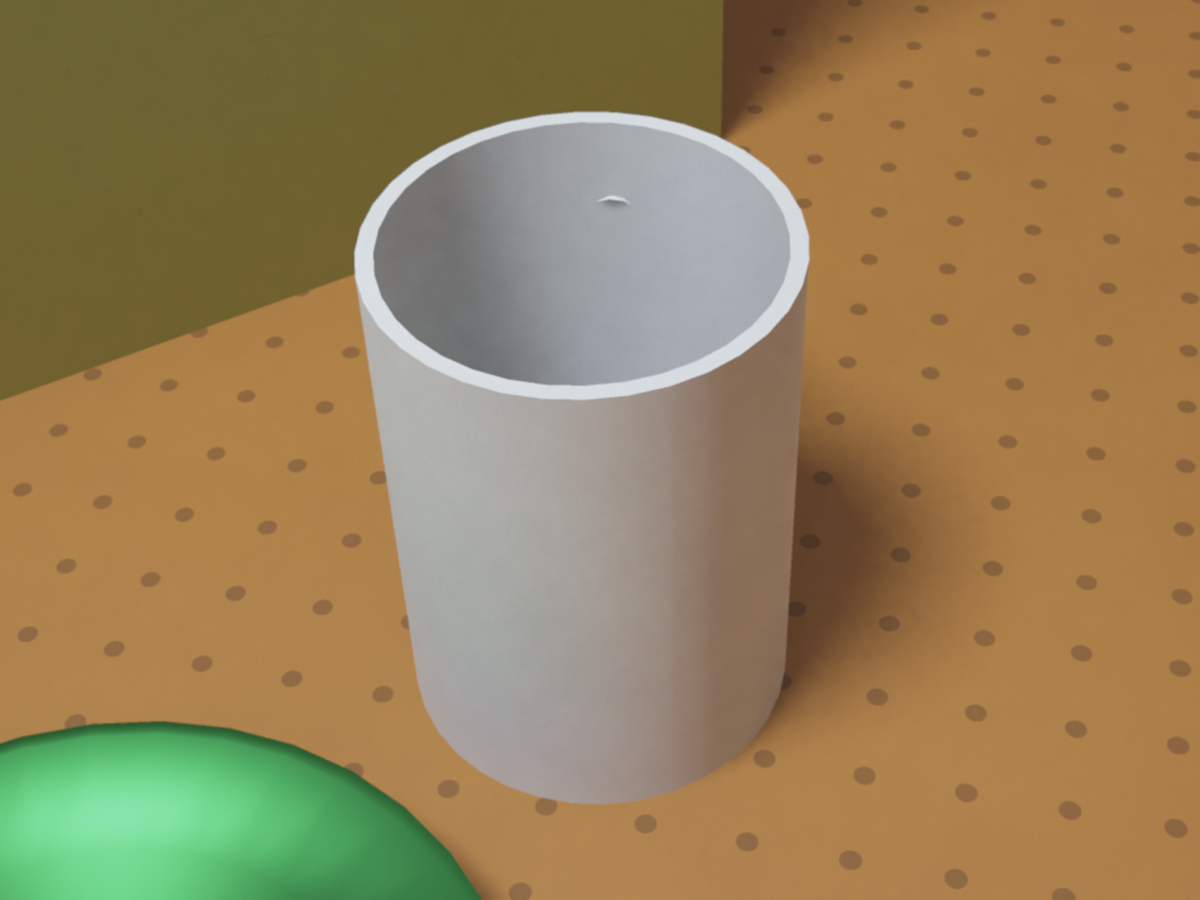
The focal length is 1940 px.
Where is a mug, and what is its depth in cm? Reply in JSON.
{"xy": [593, 501], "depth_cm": 30.9}
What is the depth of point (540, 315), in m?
0.374
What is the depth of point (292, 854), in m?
0.346
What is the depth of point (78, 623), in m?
0.403
